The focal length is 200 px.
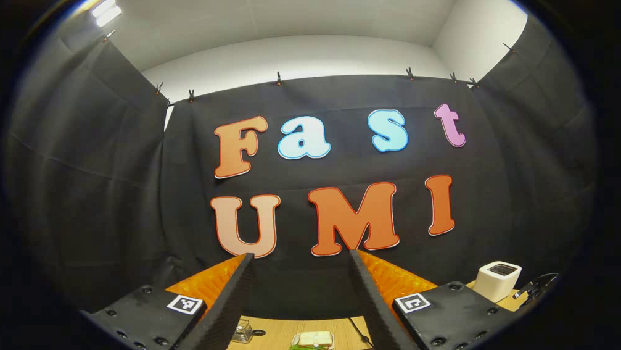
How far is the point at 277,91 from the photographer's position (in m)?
0.99

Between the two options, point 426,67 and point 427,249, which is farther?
point 426,67

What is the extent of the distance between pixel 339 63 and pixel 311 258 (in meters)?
2.14

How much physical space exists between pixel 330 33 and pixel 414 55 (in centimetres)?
116.8

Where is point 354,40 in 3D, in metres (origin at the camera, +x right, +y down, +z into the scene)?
(0.630, -1.988, 1.947)

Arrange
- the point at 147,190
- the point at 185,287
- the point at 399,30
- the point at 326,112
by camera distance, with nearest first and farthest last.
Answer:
the point at 185,287 < the point at 147,190 < the point at 326,112 < the point at 399,30

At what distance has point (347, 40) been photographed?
6.399 feet

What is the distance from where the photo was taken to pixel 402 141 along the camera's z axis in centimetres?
81.5

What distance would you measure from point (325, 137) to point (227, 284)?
81.5 cm

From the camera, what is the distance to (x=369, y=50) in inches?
73.94

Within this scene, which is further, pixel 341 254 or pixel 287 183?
pixel 287 183

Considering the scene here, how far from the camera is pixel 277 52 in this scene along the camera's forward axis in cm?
192.3

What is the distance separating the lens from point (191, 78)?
1831mm

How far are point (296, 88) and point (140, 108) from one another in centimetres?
89.4

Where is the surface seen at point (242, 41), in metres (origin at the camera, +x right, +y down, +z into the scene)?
(-0.906, -2.086, 1.966)

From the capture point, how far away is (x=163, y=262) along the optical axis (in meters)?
0.57

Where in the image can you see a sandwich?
(313, 340)

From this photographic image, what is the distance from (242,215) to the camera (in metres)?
0.75
